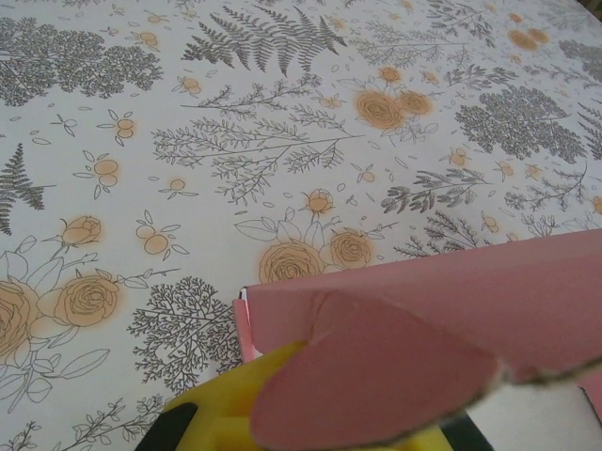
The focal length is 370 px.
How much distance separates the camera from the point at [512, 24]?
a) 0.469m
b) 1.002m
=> a
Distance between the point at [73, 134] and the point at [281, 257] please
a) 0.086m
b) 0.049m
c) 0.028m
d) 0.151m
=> d
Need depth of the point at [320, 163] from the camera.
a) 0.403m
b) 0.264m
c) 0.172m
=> b
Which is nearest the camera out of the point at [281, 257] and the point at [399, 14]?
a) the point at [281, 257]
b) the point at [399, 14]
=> a
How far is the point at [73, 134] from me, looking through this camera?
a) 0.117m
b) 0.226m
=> b
